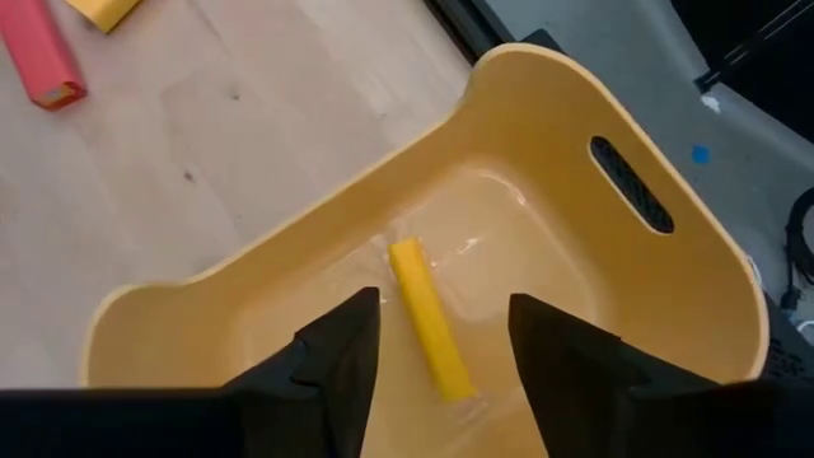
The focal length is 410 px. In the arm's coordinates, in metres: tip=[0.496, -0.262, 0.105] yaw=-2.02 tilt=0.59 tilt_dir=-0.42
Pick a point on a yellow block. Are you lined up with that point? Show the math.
Yellow block: at (408, 262)
Where the gripper would land: (435, 314)
Error right in the image ≈ -0.012 m
Error up in the image ≈ 0.023 m
Image right, in the arm's axes = (cos(yaw), sin(yaw)) = (cos(-2.02), sin(-2.02)) = (-0.434, -0.901)
Image up, in the arm's axes = (-sin(yaw), cos(yaw)) = (0.901, -0.434)
Move = error right · image right + error up · image up = -0.012 · (-0.434, -0.901) + 0.023 · (0.901, -0.434) = (0.026, 0.001) m
New position = tip + move = (0.496, -0.262) + (0.026, 0.001) = (0.522, -0.261) m
Distance to move = √(0.026² + 0.001²) = 0.026 m
Lined up (within 0.02 m)? 0.026 ≥ 0.02, so no
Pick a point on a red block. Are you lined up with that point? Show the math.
Red block: at (43, 59)
Where the gripper would land: (435, 314)
Error right in the image ≈ -0.208 m
Error up in the image ≈ 0.133 m
Image right, in the arm's axes = (cos(yaw), sin(yaw)) = (cos(-2.02), sin(-2.02)) = (-0.434, -0.901)
Image up, in the arm's axes = (-sin(yaw), cos(yaw)) = (0.901, -0.434)
Move = error right · image right + error up · image up = -0.208 · (-0.434, -0.901) + 0.133 · (0.901, -0.434) = (0.210, 0.130) m
New position = tip + move = (0.496, -0.262) + (0.210, 0.130) = (0.706, -0.132) m
Distance to move = √(0.210² + 0.130²) = 0.247 m
Lined up (within 0.02 m)? 0.247 ≥ 0.02, so no
